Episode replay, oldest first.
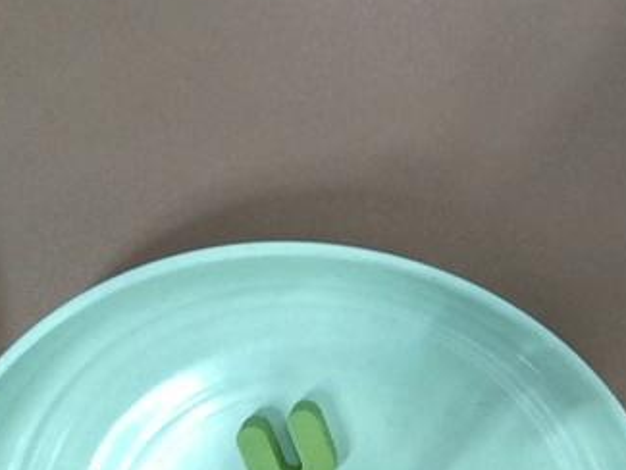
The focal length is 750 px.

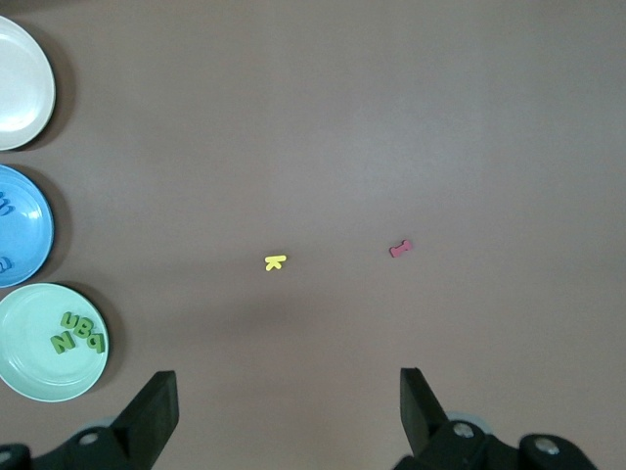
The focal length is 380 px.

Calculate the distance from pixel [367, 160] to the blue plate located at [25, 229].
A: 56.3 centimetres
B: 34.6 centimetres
A

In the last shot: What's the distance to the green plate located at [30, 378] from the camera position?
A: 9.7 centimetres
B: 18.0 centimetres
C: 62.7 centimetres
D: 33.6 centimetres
C

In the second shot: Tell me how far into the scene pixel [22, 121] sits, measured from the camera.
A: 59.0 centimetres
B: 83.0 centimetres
A

